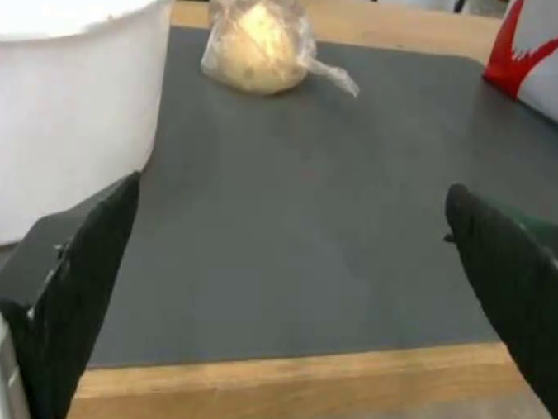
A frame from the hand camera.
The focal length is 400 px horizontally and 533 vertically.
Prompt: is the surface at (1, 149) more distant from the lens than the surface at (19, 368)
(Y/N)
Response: Y.

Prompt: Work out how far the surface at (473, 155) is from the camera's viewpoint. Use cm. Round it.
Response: 36cm.

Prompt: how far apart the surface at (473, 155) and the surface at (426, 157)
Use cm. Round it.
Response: 5cm.

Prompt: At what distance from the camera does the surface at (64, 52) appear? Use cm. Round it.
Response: 17cm.

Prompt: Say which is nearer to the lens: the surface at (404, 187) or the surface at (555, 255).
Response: The surface at (555, 255).

